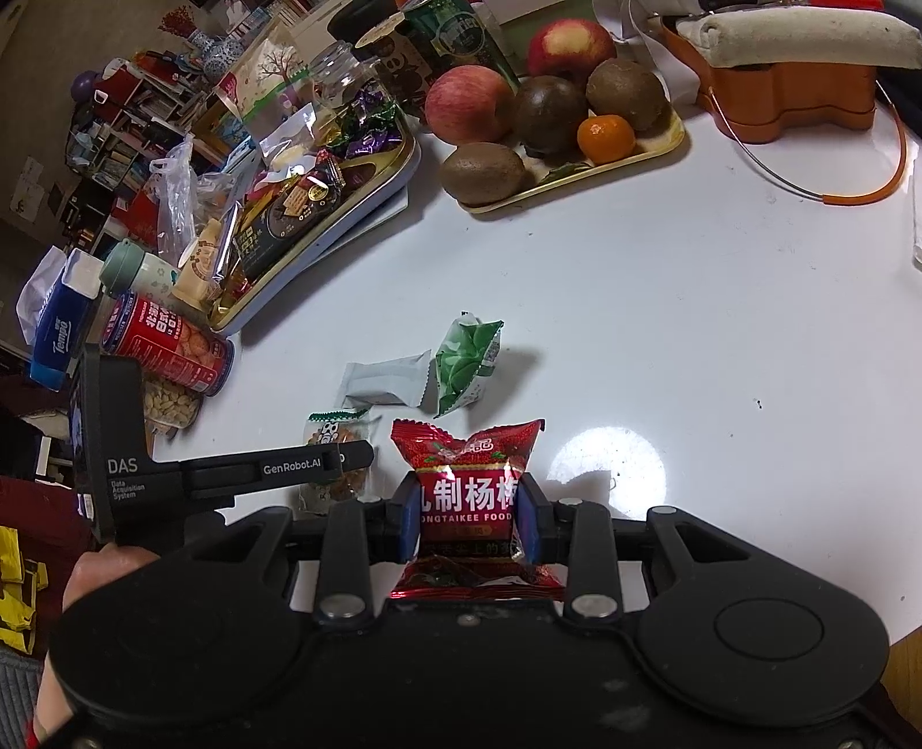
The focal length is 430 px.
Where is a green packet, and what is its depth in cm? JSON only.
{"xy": [465, 357], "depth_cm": 24.8}
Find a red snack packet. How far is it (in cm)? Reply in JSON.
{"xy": [468, 479], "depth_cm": 13.1}
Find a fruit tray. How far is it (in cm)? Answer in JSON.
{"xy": [667, 133], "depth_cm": 25.9}
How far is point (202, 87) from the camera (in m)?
1.778
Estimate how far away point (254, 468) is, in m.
0.183
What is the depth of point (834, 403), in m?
0.161
